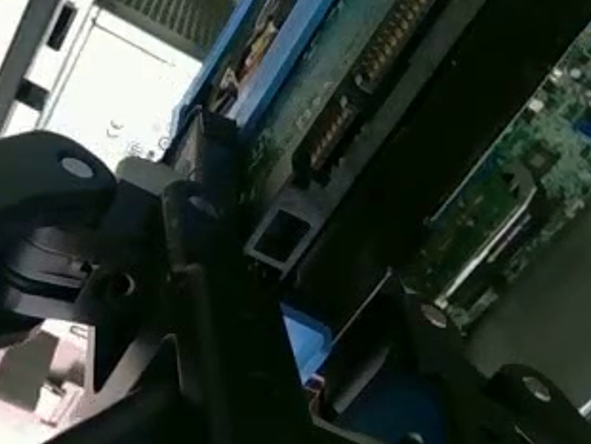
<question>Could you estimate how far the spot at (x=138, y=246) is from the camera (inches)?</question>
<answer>4.6</answer>
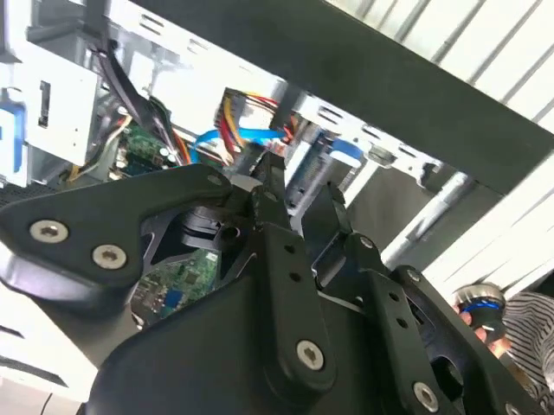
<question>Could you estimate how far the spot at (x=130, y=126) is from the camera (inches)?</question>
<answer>13.9</answer>
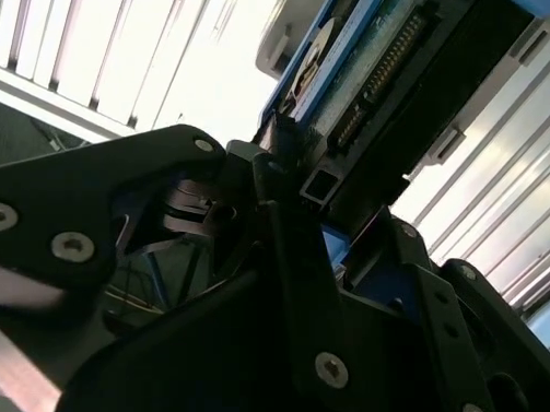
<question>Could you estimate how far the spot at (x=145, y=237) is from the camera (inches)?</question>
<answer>4.2</answer>
